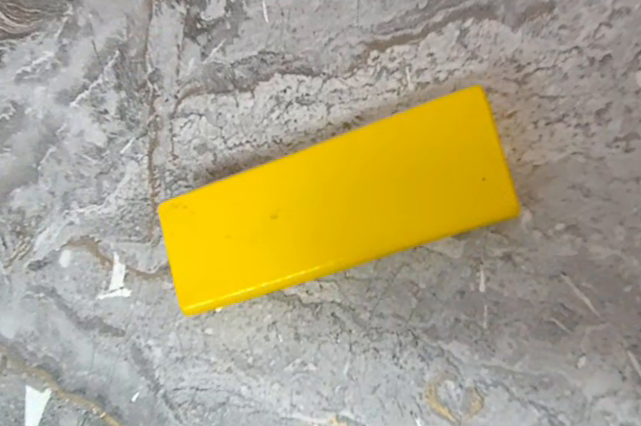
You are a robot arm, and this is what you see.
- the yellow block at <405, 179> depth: 162 millimetres
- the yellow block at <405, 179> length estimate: 91 millimetres
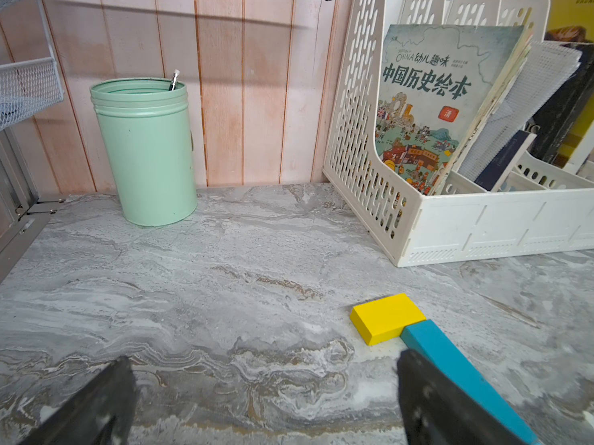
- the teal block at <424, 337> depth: 229 millimetres
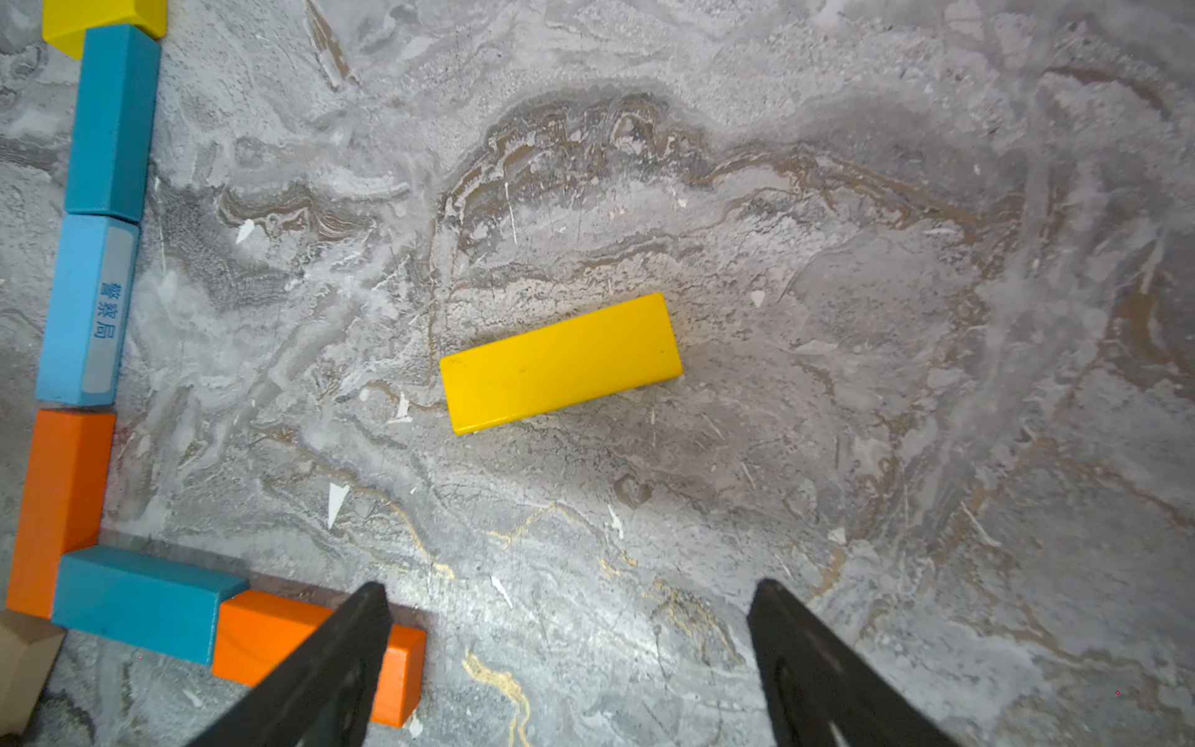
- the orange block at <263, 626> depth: 175 millimetres
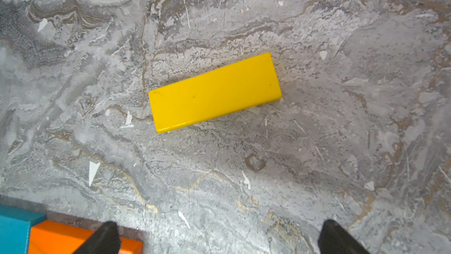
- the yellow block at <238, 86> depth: 159 millimetres
